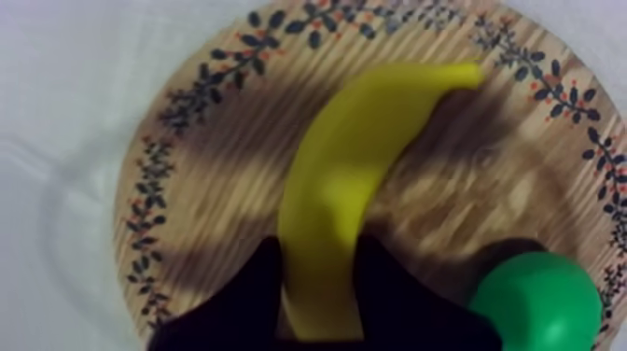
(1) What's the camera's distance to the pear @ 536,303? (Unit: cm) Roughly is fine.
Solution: 12 cm
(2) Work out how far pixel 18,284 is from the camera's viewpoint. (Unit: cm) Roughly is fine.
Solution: 22 cm
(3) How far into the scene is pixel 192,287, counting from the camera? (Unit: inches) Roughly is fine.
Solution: 8 in
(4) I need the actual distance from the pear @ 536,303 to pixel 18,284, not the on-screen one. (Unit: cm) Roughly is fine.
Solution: 37 cm
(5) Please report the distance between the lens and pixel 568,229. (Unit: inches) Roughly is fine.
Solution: 6 in
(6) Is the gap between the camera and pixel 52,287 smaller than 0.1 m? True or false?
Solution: False
